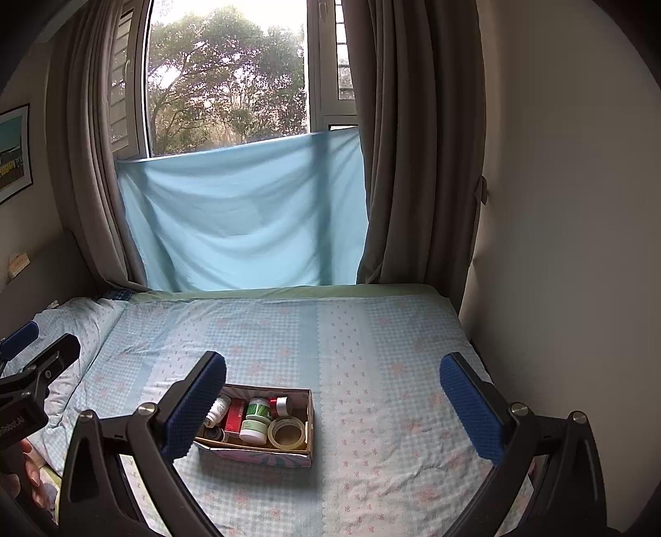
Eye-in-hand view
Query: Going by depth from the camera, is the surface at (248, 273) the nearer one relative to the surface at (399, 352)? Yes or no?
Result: No
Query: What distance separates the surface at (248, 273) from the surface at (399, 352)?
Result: Around 33.3 inches
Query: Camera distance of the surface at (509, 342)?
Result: Around 28.6 inches
